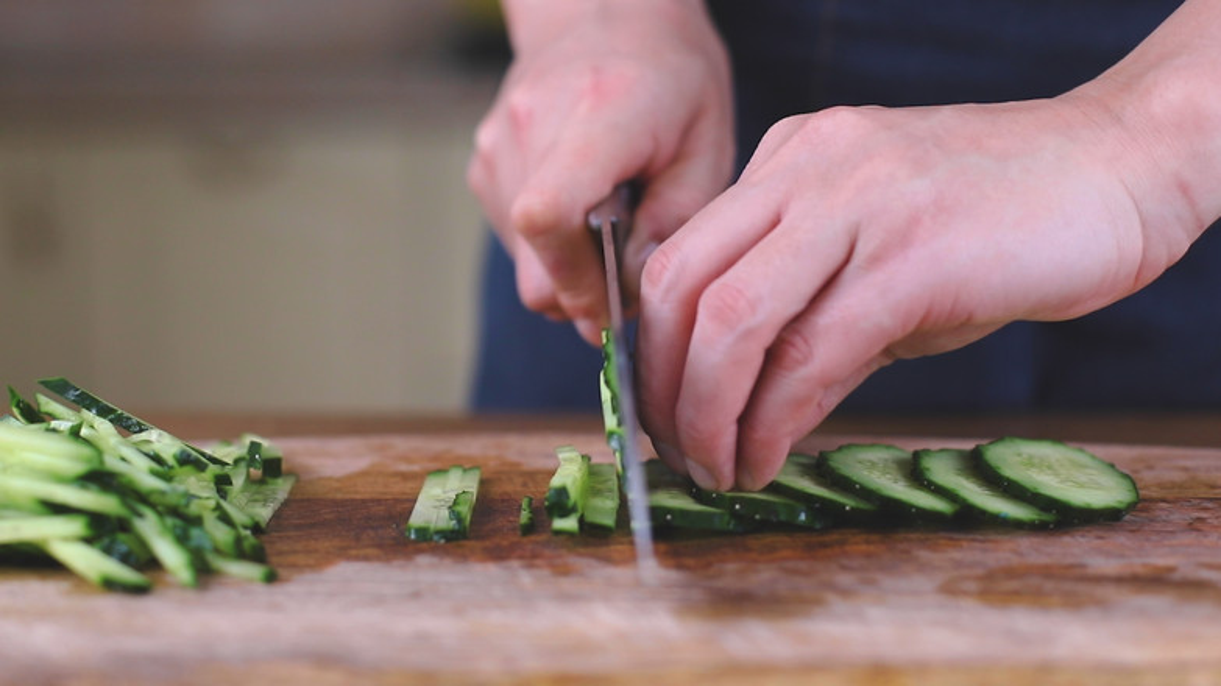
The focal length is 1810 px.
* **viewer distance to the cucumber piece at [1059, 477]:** 488 millimeters
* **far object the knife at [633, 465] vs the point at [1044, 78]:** the point at [1044, 78]
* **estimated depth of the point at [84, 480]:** 456 millimeters
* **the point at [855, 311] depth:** 436 millimeters
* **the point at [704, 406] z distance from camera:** 449 millimeters
